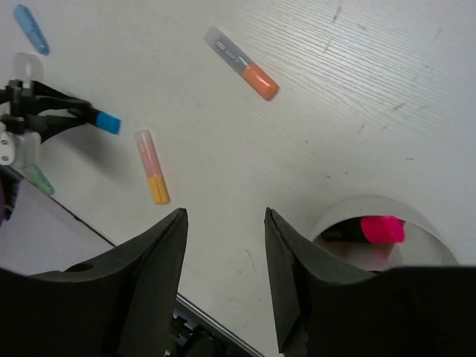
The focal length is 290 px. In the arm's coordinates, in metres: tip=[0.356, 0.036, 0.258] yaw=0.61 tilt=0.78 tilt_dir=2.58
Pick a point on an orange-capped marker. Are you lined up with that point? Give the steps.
Orange-capped marker: pixel (222, 44)
Going straight down, the gripper lands at: (303, 163)
Error right in the picture ≈ -0.105 m
Error up in the picture ≈ 0.149 m
Picture right, in the arm's axes = (cos(yaw), sin(yaw)) = (cos(0.61), sin(0.61)) = (0.820, 0.573)
Picture up, in the arm's axes = (-sin(yaw), cos(yaw)) = (-0.573, 0.820)
Move = error right * picture right + error up * picture up = -0.105 * (0.820, 0.573) + 0.149 * (-0.573, 0.820) = (-0.171, 0.062) m
Goal = tip + move = (0.356, 0.036) + (-0.171, 0.062) = (0.185, 0.098) m
Length of the move = sqrt((-0.171)^2 + 0.062^2) = 0.182 m
Lined up (within 0.02 m)? 0.182 >= 0.02, so no
